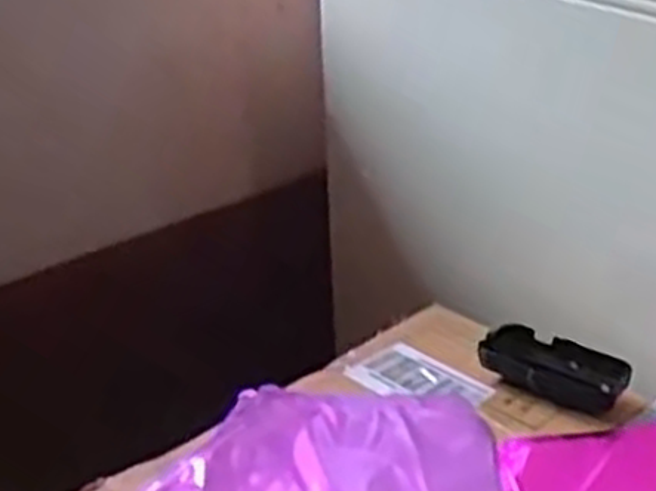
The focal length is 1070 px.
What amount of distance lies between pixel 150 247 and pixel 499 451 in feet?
1.998

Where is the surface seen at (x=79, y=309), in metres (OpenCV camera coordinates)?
(-0.265, 0.070, 1.178)

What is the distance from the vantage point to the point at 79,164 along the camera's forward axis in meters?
1.142

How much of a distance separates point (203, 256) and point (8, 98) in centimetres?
32.2

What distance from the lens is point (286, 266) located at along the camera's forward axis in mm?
1384

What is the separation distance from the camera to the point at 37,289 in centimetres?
111.2

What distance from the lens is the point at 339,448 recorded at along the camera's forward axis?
726mm

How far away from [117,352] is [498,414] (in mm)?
615

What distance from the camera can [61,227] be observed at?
114.9cm

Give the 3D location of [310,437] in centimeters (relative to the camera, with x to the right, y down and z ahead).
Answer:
(-1.2, 13.3, 74.1)

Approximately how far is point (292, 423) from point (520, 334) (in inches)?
7.50

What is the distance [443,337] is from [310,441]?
0.551 feet

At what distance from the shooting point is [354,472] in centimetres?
69.7

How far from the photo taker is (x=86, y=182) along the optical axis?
3.799 ft

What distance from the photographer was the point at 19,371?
3.775 feet

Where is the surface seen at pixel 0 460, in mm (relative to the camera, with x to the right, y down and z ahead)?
(-352, 234, 1191)

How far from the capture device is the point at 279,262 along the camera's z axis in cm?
136.7

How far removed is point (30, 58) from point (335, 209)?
12.86 inches
